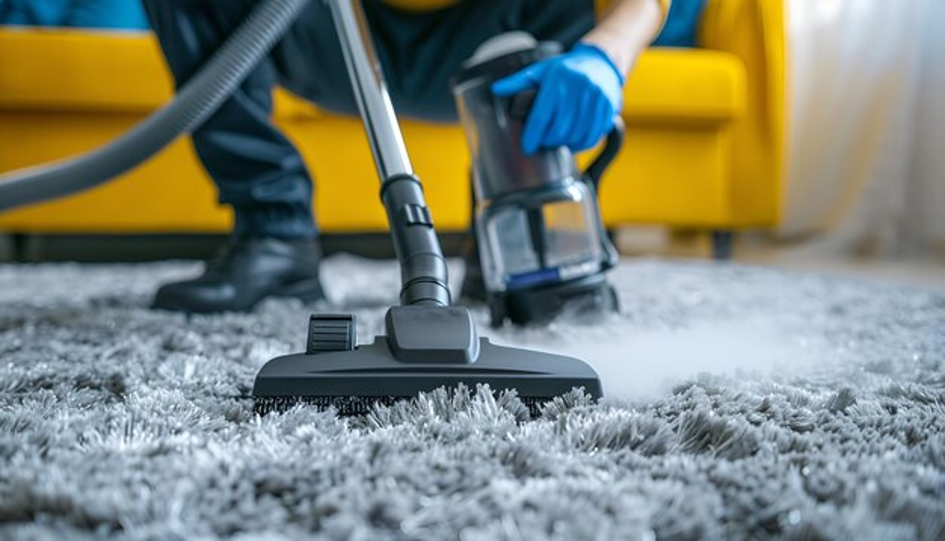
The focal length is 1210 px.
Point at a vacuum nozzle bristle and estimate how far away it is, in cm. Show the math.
Location: (366, 402)
Endpoints: (254, 402), (553, 399)
Size in the image = sqrt((553 - 254)**2 + (402 - 399)**2) = 299 px
Physical size ~ 25.0 cm
Depth = focal length * physical size / size in the image = 1210 * 25.0 / 299 = 101.2 cm
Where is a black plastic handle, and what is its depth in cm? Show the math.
Location: (606, 153)
Endpoints: (591, 183), (622, 120)
Size in the image = sqrt((622 - 591)**2 + (183 - 120)**2) = 70 px
Physical size ~ 8.5 cm
Depth = focal length * physical size / size in the image = 1210 * 8.5 / 70 = 146.9 cm
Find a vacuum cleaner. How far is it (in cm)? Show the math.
Location: (532, 198)
Endpoints: (489, 41), (559, 313)
Size in the image = sqrt((559 - 489)**2 + (313 - 41)**2) = 281 px
Physical size ~ 32.8 cm
Depth = focal length * physical size / size in the image = 1210 * 32.8 / 281 = 141.2 cm
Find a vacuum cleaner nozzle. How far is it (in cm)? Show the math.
Location: (412, 364)
Endpoints: (258, 374), (584, 364)
Size in the image = sqrt((584 - 258)**2 + (374 - 364)**2) = 326 px
Physical size ~ 27.4 cm
Depth = focal length * physical size / size in the image = 1210 * 27.4 / 326 = 101.7 cm
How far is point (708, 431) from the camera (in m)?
0.98
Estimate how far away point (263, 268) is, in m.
1.61
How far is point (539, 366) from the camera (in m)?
1.03
